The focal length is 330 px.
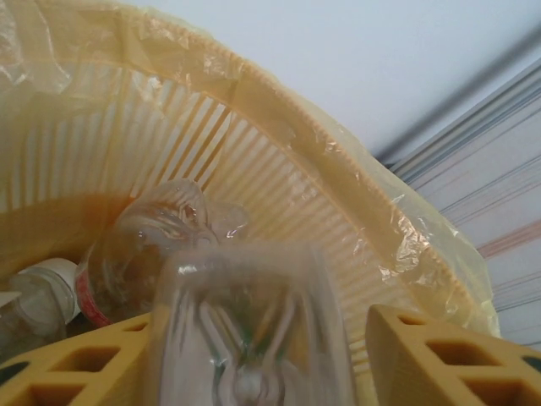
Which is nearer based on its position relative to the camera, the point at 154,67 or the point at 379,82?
the point at 154,67

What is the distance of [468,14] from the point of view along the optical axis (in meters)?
0.50

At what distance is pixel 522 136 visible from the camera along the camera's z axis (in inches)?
25.23

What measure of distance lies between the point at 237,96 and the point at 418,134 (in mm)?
753

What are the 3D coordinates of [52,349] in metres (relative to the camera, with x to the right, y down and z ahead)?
(-0.046, 0.032, 0.069)

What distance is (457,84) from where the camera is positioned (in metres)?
0.69

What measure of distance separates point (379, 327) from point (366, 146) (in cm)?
75.8

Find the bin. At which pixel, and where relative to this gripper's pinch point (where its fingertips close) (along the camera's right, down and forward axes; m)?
(279, 152), offset (0.005, -0.056, 0.057)

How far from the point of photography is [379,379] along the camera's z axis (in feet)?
0.27

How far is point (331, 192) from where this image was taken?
0.15 metres

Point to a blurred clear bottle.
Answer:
(246, 321)

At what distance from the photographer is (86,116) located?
0.13m

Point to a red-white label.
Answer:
[90,303]

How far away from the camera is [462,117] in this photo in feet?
2.31

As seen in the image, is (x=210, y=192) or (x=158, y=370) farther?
(x=210, y=192)

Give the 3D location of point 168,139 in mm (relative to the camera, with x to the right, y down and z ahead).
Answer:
(-46, -28, 153)

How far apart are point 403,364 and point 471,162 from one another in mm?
777

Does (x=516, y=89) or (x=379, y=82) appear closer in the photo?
(x=379, y=82)

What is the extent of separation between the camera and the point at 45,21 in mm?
94

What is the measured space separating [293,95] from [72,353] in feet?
0.39
